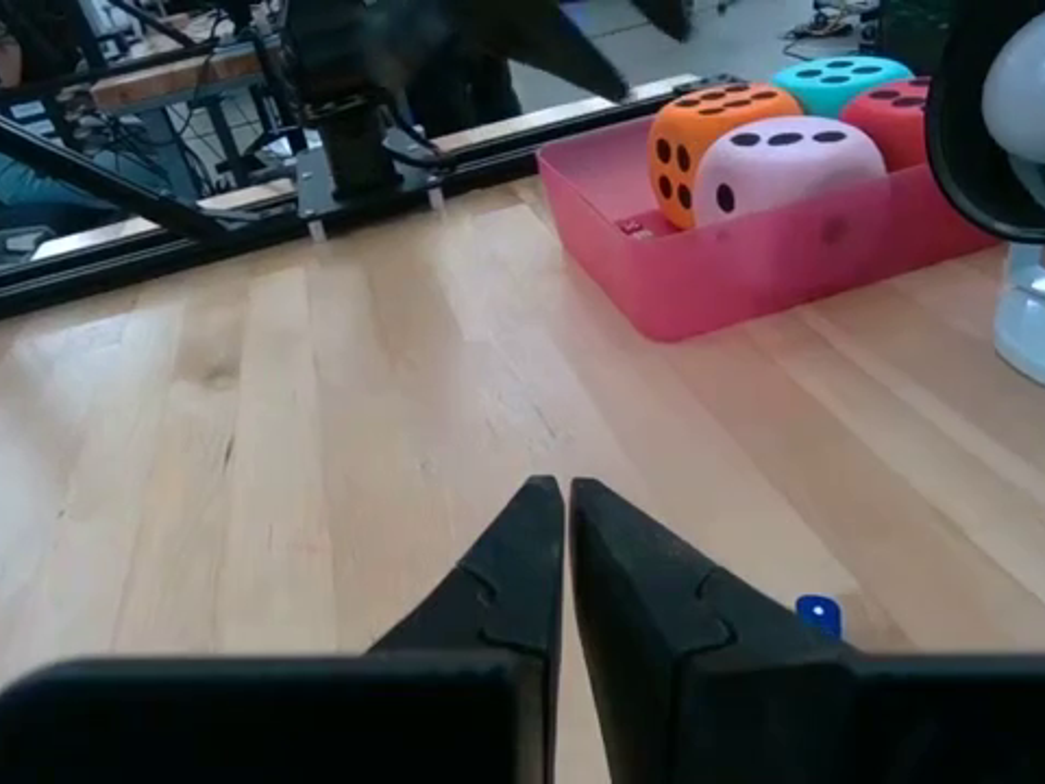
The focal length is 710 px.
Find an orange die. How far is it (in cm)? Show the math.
Position in the image: (708, 112)
Edge pixels: (653, 193), (758, 83)
Size in pixels = √((758 − 653)² + (193 − 83)²) = 152 px
Physical size ≈ 9.6 cm
Distance = focal length × physical size ÷ size in pixels = 710 × 9.6 ÷ 152 = 44.8 cm
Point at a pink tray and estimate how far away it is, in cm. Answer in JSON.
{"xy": [697, 279], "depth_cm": 37.3}
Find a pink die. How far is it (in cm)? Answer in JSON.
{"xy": [780, 160], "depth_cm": 36.8}
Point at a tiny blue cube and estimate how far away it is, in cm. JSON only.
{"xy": [824, 83], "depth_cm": 44.5}
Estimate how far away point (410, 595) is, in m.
0.283
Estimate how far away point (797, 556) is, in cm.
26.5
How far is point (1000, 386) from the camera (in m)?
0.318
